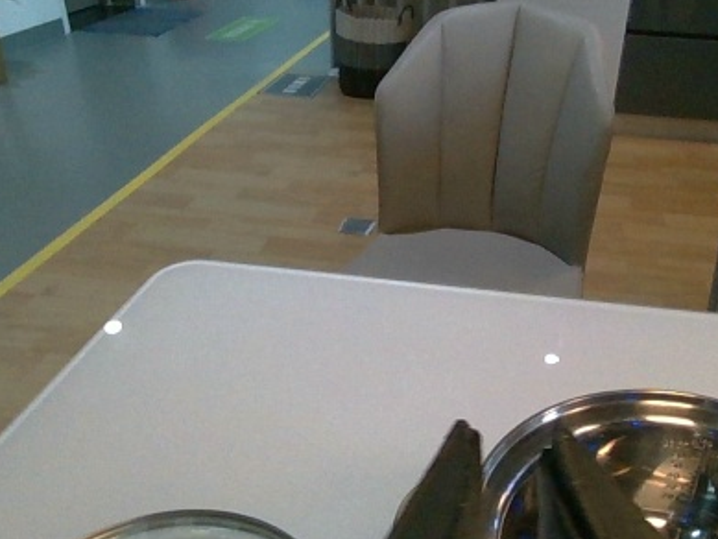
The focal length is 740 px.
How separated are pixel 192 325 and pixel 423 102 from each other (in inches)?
34.41

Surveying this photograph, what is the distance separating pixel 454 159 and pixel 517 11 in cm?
32.1

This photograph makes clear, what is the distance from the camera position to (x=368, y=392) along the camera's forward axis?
676mm

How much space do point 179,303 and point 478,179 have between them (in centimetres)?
89.7

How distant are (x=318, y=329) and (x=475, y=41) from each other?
0.916m

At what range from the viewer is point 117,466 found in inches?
23.91

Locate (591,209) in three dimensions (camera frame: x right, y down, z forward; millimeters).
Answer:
(452, -117, 1397)

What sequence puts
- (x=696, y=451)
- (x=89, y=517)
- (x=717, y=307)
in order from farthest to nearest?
(x=717, y=307) → (x=89, y=517) → (x=696, y=451)

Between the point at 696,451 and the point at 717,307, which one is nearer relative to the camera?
the point at 696,451

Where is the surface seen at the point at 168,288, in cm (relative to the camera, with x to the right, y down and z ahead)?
(-21.0, 2.2, 84.9)

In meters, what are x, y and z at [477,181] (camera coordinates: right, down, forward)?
(0.254, -0.187, 1.567)

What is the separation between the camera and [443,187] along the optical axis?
1592 mm

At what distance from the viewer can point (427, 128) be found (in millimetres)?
1523

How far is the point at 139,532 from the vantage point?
53.2cm

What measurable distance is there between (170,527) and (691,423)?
1.194ft

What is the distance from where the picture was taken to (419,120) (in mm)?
1510

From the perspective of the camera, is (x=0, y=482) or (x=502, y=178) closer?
(x=0, y=482)

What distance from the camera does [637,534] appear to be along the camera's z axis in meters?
0.073

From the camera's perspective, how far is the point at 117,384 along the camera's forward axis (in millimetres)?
700

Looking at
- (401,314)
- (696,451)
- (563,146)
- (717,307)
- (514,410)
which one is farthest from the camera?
(563,146)

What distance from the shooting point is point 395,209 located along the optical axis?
1575 mm

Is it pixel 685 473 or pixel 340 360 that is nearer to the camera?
pixel 685 473

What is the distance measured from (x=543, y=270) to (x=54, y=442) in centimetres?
102.6
